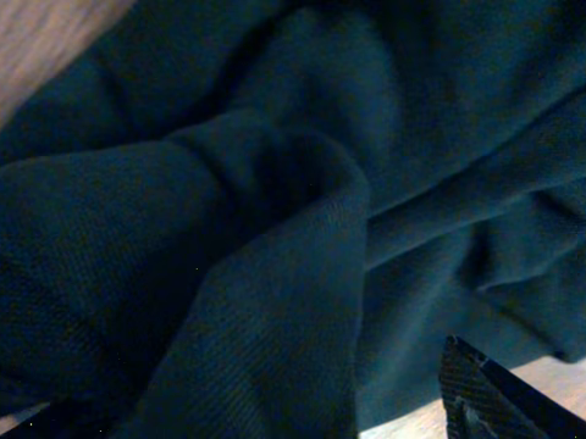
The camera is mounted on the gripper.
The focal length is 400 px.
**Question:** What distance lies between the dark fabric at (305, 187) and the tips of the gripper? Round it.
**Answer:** roughly 4 centimetres

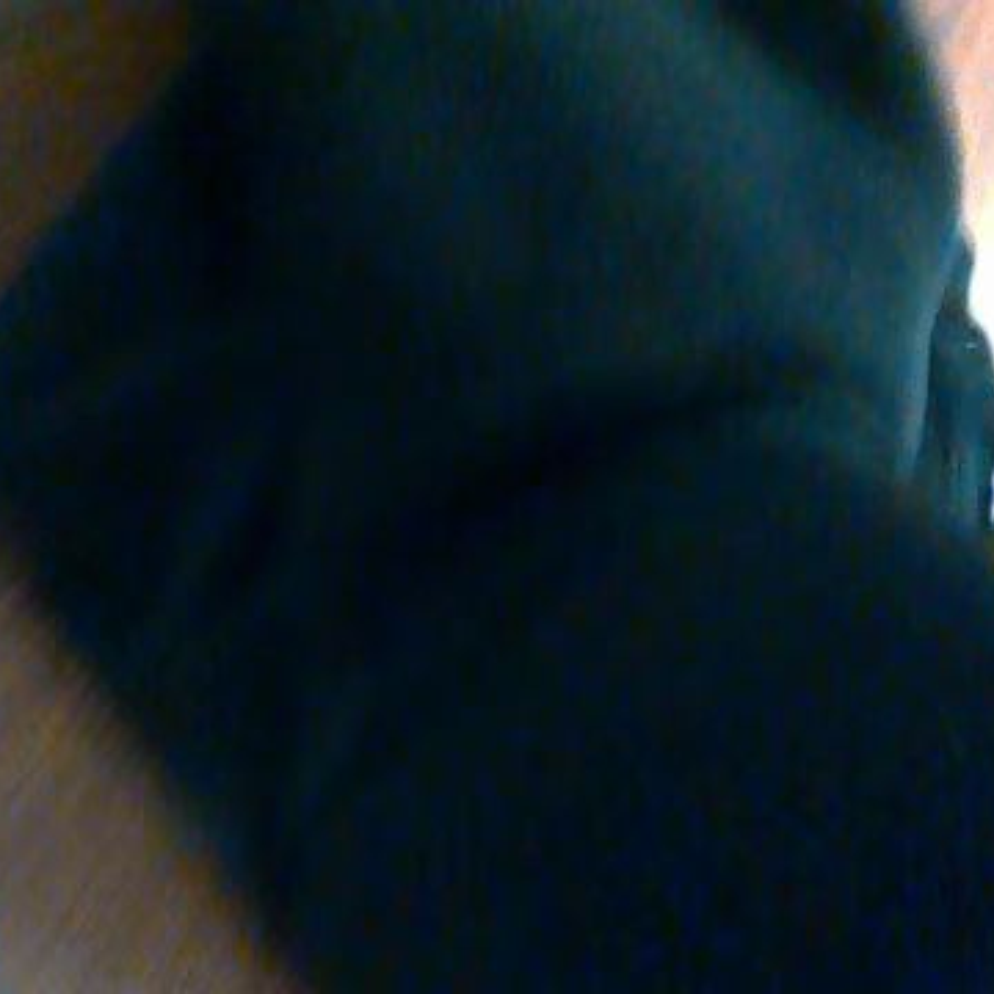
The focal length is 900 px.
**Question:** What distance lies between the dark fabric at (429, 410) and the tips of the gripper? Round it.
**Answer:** roughly 5 centimetres

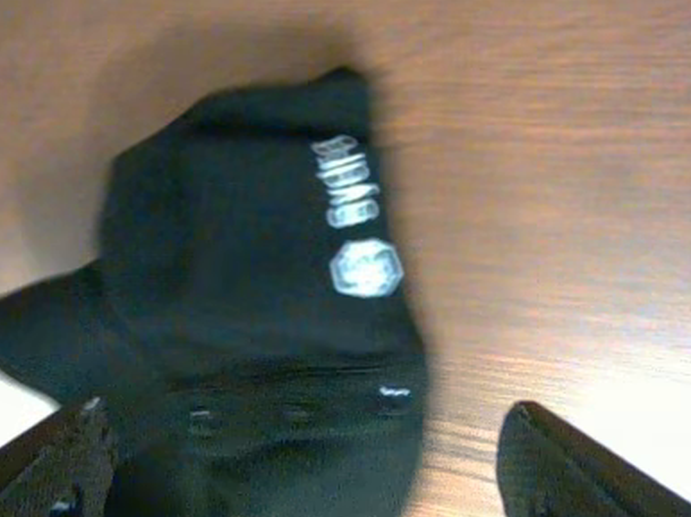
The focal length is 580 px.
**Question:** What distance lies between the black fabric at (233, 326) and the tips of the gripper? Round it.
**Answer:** roughly 18 centimetres

